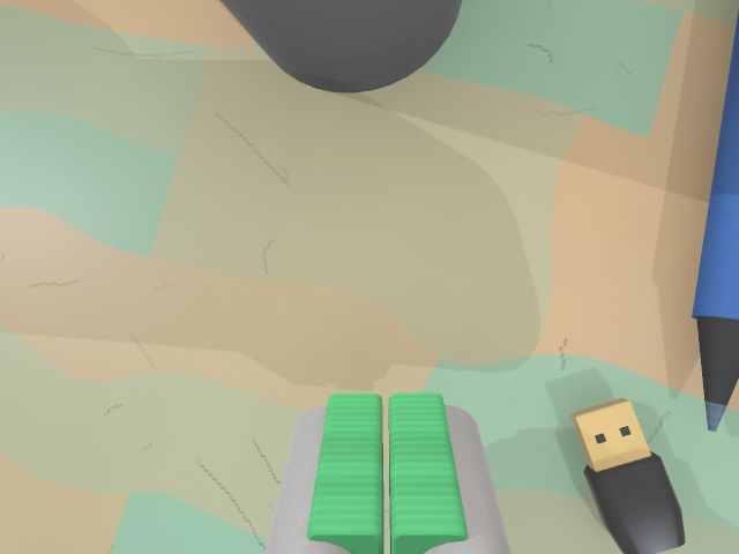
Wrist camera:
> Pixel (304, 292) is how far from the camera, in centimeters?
approx. 12.2 centimeters
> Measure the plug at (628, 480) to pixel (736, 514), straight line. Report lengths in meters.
approx. 0.028 meters
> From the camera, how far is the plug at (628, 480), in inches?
approx. 3.9 inches
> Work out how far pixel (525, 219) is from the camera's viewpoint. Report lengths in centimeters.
approx. 11.8 centimeters
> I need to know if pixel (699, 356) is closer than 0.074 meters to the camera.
no
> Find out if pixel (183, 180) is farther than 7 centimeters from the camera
yes
